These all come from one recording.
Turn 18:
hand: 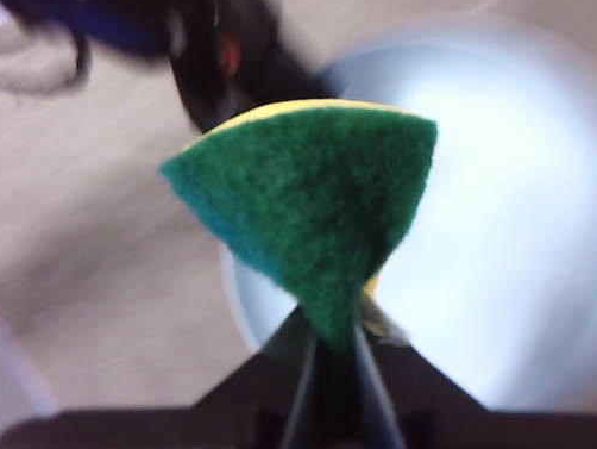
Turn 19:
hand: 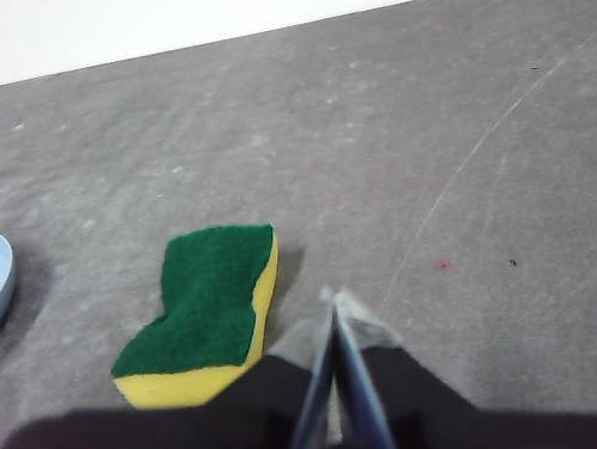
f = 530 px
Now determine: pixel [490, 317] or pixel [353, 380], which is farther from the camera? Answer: pixel [490, 317]
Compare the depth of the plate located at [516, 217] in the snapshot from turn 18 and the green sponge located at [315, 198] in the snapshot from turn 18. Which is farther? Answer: plate
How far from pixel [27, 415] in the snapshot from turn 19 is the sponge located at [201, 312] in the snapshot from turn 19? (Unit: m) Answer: 0.113
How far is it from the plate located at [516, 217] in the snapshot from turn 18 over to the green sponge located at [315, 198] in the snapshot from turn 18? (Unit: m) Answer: 0.257
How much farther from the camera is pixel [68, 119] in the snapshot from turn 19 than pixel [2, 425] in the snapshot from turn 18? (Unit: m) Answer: 0.304
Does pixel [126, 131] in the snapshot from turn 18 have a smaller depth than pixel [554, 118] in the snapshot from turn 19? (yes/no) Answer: no
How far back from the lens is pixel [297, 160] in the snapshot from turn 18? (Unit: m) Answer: 0.097
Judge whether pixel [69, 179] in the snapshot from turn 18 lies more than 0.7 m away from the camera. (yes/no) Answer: no
